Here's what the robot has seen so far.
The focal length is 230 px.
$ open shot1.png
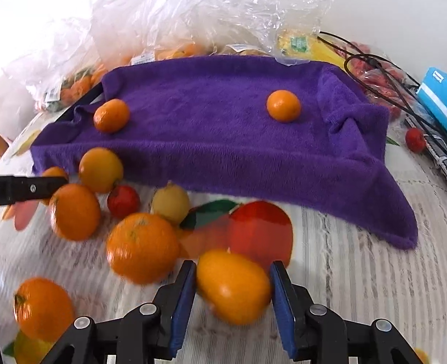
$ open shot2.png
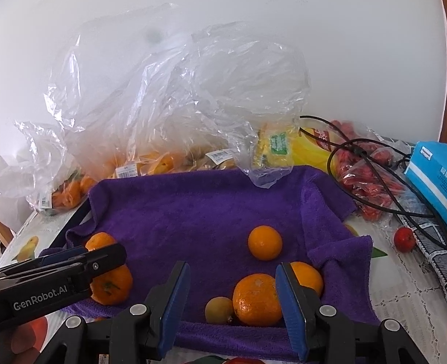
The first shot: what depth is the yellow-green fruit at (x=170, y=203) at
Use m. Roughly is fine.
0.14m.
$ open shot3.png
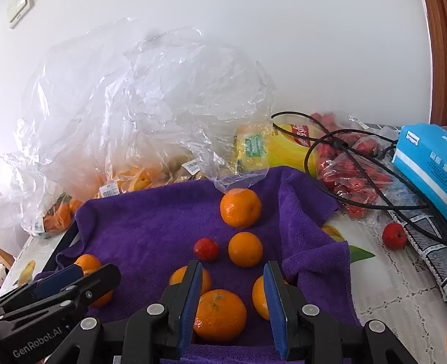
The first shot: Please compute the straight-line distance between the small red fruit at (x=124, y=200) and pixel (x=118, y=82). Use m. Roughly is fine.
0.26m.
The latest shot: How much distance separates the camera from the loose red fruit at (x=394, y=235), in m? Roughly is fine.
0.16m.
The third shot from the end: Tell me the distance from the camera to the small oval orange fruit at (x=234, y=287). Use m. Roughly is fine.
0.09m.
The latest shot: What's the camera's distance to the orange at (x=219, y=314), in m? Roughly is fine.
0.13m.
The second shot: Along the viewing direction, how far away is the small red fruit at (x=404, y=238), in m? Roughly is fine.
0.17m.
